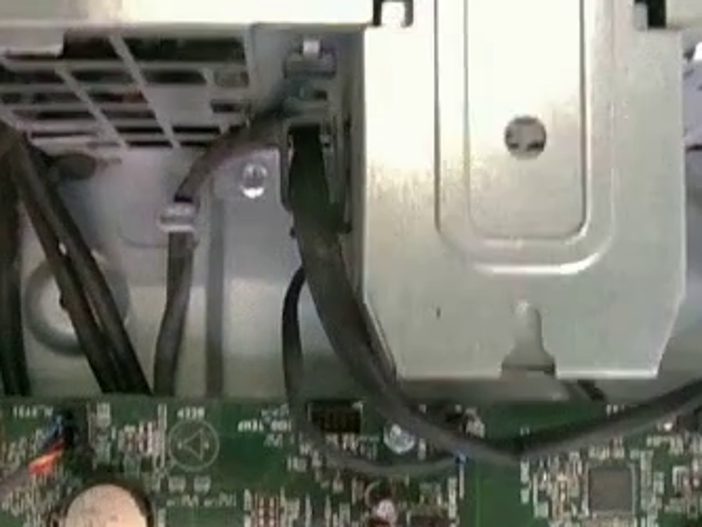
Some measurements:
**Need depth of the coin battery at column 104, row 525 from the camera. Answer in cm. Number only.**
19.0

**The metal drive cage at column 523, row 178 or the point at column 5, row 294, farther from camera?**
point at column 5, row 294

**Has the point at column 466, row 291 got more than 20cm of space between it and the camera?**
no

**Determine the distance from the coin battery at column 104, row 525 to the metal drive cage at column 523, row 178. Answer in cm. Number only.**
12.8

